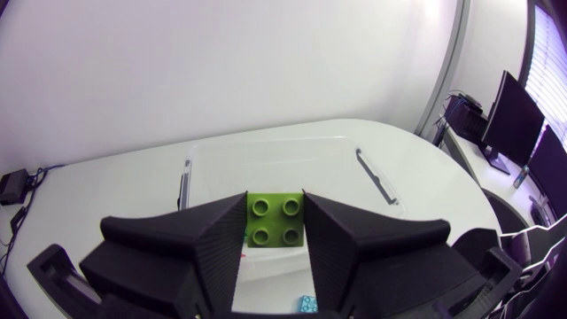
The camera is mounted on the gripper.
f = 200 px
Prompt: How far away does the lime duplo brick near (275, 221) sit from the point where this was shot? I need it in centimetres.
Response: 10.7 cm.

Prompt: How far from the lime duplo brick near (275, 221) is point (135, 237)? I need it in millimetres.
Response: 80 mm.

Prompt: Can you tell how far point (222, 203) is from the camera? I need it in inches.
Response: 3.3 in.

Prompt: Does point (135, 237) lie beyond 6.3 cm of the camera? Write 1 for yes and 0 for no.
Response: 0

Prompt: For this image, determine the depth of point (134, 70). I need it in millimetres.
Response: 386 mm.

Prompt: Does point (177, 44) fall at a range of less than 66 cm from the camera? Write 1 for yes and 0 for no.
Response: 1

